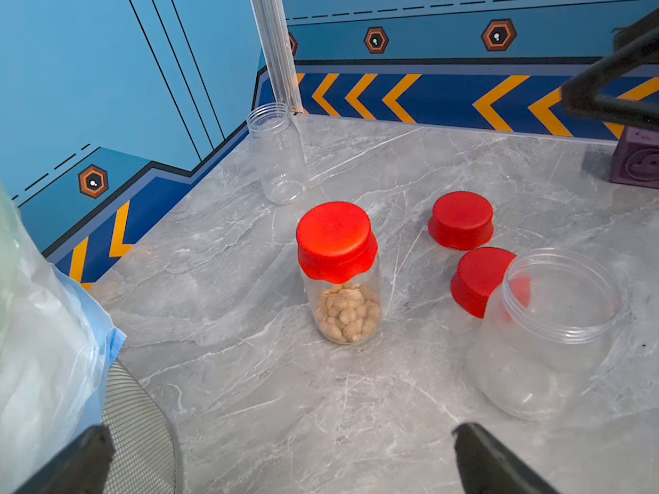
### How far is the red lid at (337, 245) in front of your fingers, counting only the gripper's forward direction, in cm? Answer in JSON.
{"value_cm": 19.8}

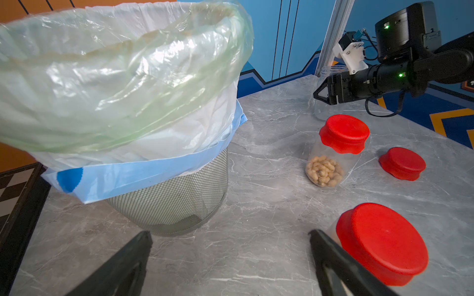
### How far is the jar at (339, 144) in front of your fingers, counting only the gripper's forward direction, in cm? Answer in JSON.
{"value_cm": 18.5}

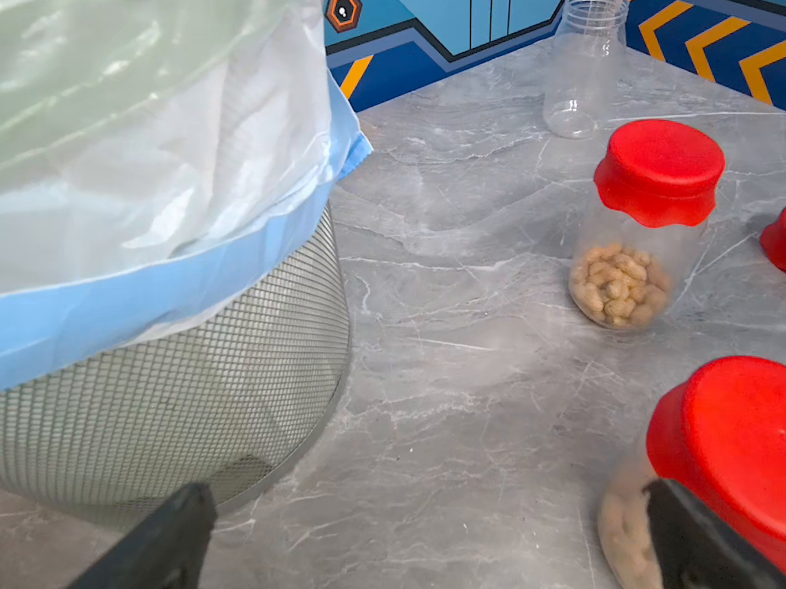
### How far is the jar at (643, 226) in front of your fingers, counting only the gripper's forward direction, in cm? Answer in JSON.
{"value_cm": 18.9}

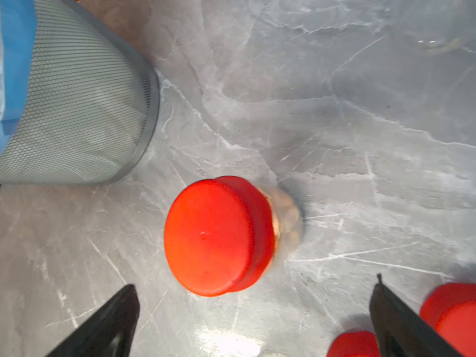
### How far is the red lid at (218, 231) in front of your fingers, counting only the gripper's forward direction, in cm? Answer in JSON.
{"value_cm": 4.9}

